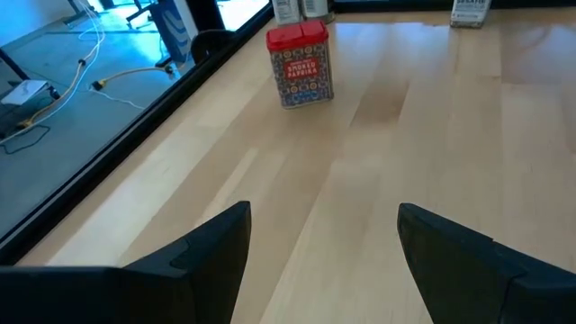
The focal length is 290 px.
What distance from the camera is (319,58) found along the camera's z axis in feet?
1.026

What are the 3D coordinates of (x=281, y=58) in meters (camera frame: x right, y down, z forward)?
(-0.010, -0.113, 0.309)

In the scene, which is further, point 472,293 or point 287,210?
point 287,210

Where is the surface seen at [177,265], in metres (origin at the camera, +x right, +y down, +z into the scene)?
(-0.024, 0.021, 0.061)

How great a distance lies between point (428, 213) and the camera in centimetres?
9.4

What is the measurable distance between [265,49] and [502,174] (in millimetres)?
381

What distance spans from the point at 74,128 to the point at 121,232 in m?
2.460

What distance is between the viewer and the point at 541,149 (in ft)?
0.813

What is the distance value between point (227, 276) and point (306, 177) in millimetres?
198

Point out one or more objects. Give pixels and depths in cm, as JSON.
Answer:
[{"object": "red-lidded paprika tin", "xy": [301, 62], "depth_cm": 31.4}]

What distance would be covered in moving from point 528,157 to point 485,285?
0.244 m

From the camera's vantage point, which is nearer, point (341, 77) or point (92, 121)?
point (341, 77)

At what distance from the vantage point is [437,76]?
0.345 m

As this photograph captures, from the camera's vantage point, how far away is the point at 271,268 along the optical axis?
219 mm

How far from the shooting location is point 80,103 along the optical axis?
8.083 feet

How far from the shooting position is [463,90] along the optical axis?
1.053ft

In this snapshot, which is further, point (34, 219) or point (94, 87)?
point (94, 87)

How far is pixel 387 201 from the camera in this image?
0.792 ft
